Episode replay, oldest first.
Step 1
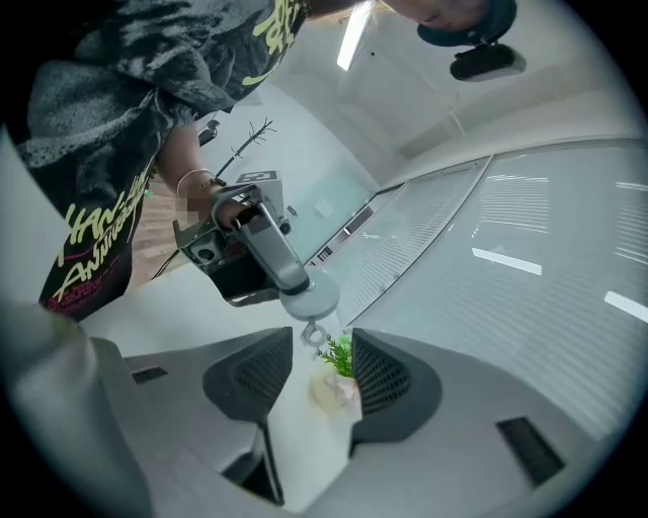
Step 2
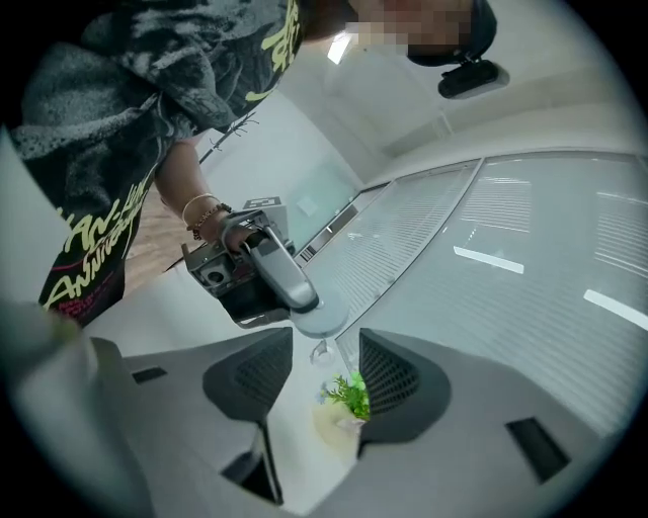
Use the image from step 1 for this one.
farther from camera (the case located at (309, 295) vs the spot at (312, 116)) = the spot at (312, 116)
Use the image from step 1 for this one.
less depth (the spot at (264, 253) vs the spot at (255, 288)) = the spot at (264, 253)
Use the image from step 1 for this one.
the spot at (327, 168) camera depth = 231cm
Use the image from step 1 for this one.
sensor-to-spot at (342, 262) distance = 134cm
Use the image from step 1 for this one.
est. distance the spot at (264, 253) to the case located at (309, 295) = 5cm
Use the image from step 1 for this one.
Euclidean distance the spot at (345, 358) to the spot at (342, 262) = 112cm
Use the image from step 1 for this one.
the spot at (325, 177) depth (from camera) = 234cm
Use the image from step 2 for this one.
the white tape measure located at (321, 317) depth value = 12cm
